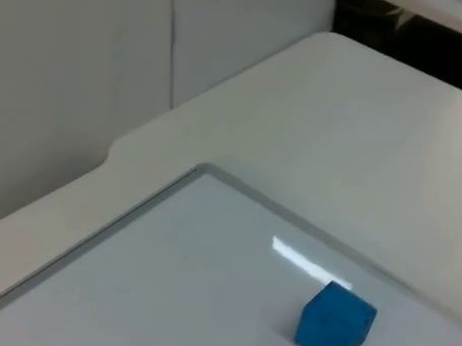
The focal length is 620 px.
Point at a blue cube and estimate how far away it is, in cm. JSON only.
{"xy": [334, 325], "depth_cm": 54.7}
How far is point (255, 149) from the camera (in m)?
0.82
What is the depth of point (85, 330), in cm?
57.7
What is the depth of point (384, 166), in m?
0.82
